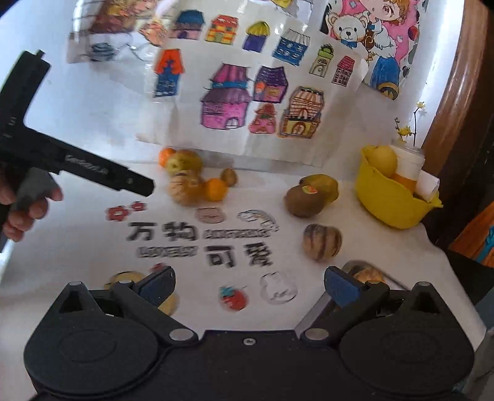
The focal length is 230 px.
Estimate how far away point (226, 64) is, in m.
0.294
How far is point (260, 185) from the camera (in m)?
0.402
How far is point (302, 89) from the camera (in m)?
0.350
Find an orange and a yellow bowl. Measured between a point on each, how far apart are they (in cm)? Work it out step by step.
Orange: at (216, 188), depth ~ 32.0 cm
Yellow bowl: at (388, 201), depth ~ 36.3 cm
Offset in the image plane ~ 29.7 cm
Depth offset = 36.3 - 32.0 = 4.3 cm
Total distance = sqrt(offset in the image plane**2 + depth offset**2) = sqrt(29.7**2 + 4.3**2) = 30.0 cm
